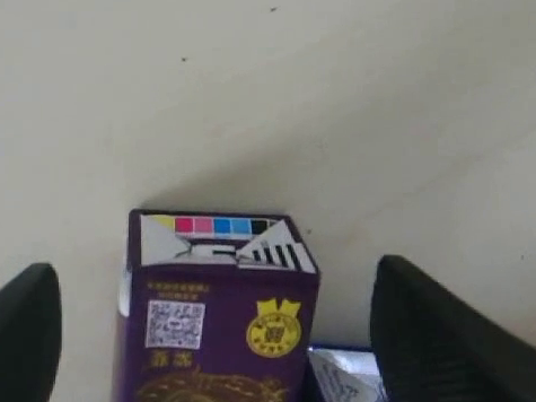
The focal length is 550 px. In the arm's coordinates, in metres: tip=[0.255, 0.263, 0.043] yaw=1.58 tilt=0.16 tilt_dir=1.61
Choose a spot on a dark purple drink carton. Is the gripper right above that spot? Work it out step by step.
Dark purple drink carton: pixel (216, 344)
Going straight down, the gripper lands at: (203, 250)
Error right in the image ≈ 0.003 m
Error up in the image ≈ -0.023 m
Image right, in the arm's axes = (cos(yaw), sin(yaw)) = (cos(1.58), sin(1.58)) = (-0.009, 1.000)
Image up, in the arm's axes = (-sin(yaw), cos(yaw)) = (-1.000, -0.009)
Move = error right × image right + error up × image up = 0.003 × (-0.009, 1.000) + (-0.023) × (-1.000, -0.009) = (0.023, 0.003) m
New position = tip + move = (0.255, 0.263) + (0.023, 0.003) = (0.278, 0.266) m
Distance to move = √(0.023² + 0.003²) = 0.023 m
Lined up (within 0.02 m)? 0.023 ≥ 0.02, so no
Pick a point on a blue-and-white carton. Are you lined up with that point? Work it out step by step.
Blue-and-white carton: pixel (345, 400)
Going straight down, the gripper lands at: (203, 250)
Error right in the image ≈ 0.042 m
Error up in the image ≈ -0.048 m
Image right, in the arm's axes = (cos(yaw), sin(yaw)) = (cos(1.58), sin(1.58)) = (-0.009, 1.000)
Image up, in the arm's axes = (-sin(yaw), cos(yaw)) = (-1.000, -0.009)
Move = error right × image right + error up × image up = 0.042 × (-0.009, 1.000) + (-0.048) × (-1.000, -0.009) = (0.048, 0.042) m
New position = tip + move = (0.255, 0.263) + (0.048, 0.042) = (0.303, 0.305) m
Distance to move = √(0.048² + 0.042²) = 0.064 m
Lined up (within 0.02 m)? 0.064 ≥ 0.02, so no
